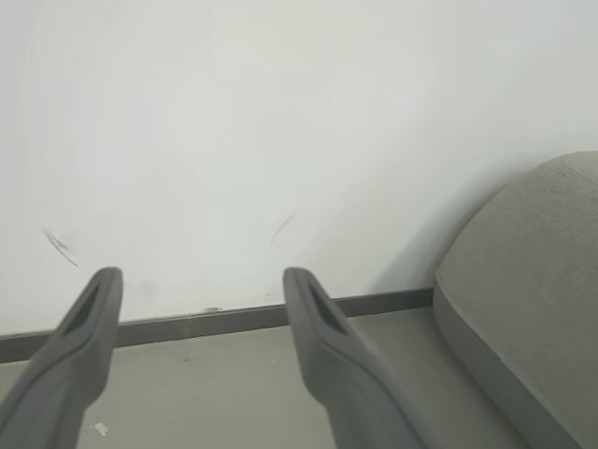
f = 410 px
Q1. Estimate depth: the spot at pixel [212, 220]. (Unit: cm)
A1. 45.7

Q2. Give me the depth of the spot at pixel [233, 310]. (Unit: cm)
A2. 57.1

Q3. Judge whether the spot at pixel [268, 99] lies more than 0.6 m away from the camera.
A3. No.

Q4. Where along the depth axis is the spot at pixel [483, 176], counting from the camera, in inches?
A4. 23.6

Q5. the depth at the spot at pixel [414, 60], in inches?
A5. 17.2

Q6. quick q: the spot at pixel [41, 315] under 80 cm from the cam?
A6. Yes.

